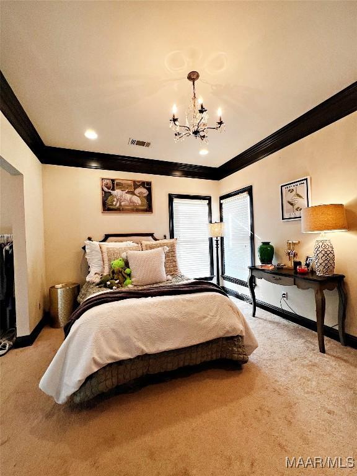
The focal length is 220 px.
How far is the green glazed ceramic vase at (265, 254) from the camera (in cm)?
334.8
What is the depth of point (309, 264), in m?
2.799
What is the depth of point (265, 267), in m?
3.173
